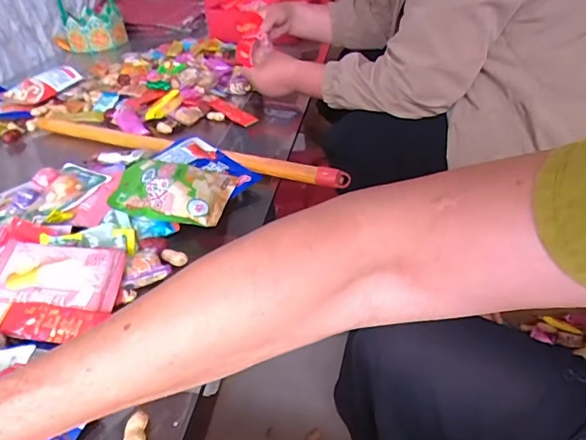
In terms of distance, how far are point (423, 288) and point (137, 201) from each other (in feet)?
1.42

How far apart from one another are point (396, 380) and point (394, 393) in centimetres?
1.9

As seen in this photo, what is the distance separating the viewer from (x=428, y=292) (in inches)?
9.84

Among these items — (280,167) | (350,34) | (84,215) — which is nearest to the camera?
(84,215)

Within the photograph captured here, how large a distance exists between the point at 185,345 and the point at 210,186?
1.284 ft

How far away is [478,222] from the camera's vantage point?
219 mm

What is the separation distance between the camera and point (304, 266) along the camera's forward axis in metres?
0.25

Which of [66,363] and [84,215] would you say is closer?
[66,363]

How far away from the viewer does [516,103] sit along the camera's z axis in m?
0.75

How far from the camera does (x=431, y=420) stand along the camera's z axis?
1.589ft

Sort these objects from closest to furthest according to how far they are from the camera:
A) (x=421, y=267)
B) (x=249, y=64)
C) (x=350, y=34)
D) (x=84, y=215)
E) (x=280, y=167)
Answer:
1. (x=421, y=267)
2. (x=84, y=215)
3. (x=280, y=167)
4. (x=249, y=64)
5. (x=350, y=34)

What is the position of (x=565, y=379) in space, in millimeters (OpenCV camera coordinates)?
(235, 137, 401)

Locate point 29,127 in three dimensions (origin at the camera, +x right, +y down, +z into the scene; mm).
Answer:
(-508, -178, 900)

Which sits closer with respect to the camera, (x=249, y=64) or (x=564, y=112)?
(x=564, y=112)

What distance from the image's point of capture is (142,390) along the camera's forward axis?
0.826 ft

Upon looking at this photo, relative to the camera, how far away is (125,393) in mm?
249

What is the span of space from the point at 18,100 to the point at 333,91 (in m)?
0.65

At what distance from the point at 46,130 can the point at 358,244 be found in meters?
0.83

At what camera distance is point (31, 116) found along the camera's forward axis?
91.5 cm

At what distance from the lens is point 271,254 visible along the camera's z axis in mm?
250

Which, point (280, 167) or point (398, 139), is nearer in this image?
point (280, 167)

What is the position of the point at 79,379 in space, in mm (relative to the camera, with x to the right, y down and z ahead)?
(-110, 82, 240)

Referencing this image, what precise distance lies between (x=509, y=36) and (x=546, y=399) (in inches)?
20.67
